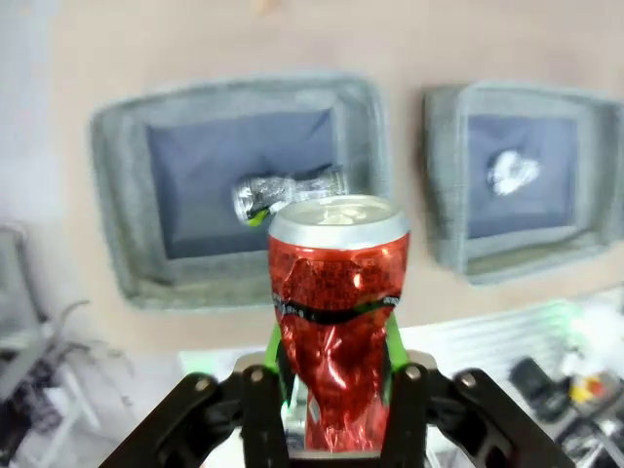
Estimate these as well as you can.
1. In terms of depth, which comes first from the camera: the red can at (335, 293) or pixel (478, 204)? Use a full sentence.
Checking the red can at (335, 293) against pixel (478, 204), the one with less depth is the red can at (335, 293).
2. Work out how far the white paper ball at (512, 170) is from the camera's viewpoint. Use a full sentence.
The distance from the camera to the white paper ball at (512, 170) is 377 millimeters.
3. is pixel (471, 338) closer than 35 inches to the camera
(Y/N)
Y.
